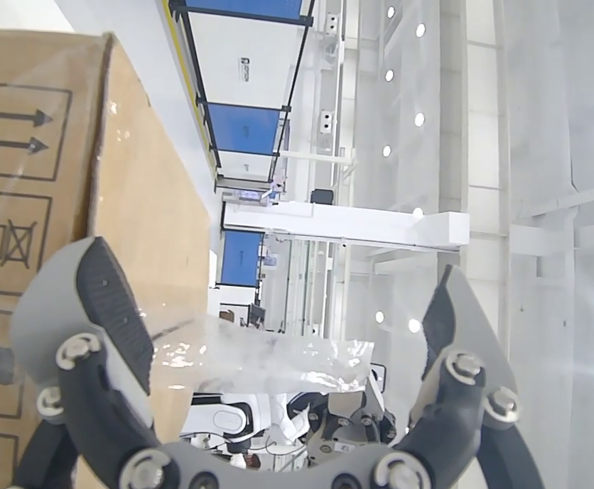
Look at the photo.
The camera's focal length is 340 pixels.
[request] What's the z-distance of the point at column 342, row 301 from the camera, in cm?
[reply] I'd say 702.6 centimetres.
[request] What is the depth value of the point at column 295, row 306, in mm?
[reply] Close to 7172 millimetres.
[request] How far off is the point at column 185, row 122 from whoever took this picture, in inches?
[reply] The point at column 185, row 122 sits about 141.7 inches away.
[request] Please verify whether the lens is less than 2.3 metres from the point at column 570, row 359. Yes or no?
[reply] No.
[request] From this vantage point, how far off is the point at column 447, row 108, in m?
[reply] About 5.712 metres.
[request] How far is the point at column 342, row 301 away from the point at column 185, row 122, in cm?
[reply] The distance is about 475.1 centimetres.
